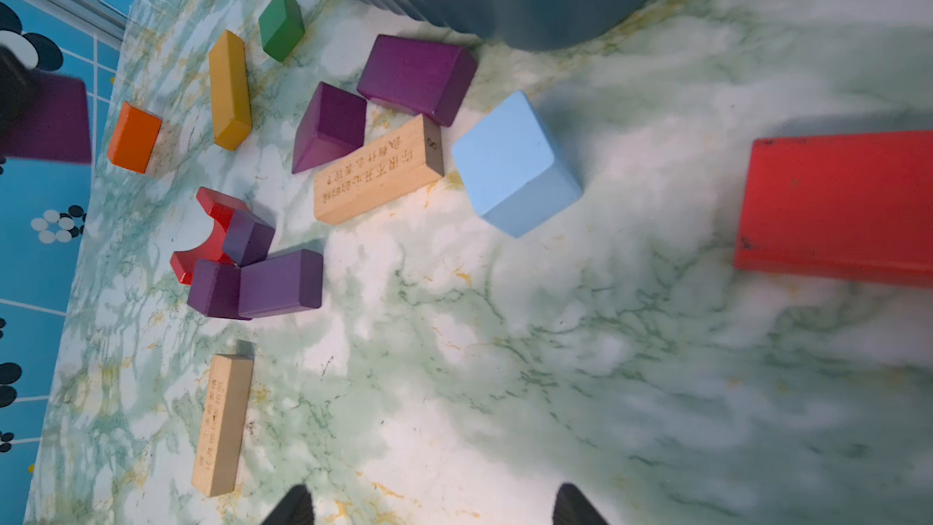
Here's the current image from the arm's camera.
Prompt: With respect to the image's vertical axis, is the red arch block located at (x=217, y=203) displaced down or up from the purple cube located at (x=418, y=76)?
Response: Down

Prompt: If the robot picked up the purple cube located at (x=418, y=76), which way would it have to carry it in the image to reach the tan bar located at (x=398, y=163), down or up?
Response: Down

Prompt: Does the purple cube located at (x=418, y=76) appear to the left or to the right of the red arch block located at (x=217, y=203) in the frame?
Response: Right

